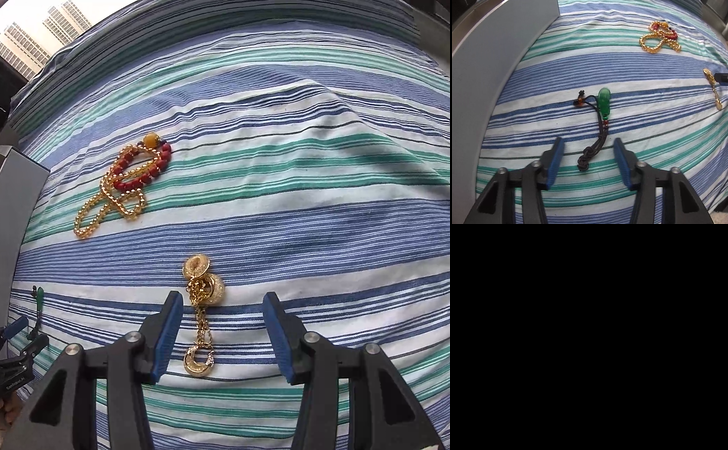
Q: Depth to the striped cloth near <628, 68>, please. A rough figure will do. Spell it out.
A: fifteen centimetres
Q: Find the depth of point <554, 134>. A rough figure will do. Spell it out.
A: twelve centimetres
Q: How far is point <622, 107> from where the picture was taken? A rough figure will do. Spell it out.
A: thirteen centimetres
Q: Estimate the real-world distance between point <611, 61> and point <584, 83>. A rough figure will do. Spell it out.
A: five centimetres
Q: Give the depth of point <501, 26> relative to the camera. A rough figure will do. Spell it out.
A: eight centimetres
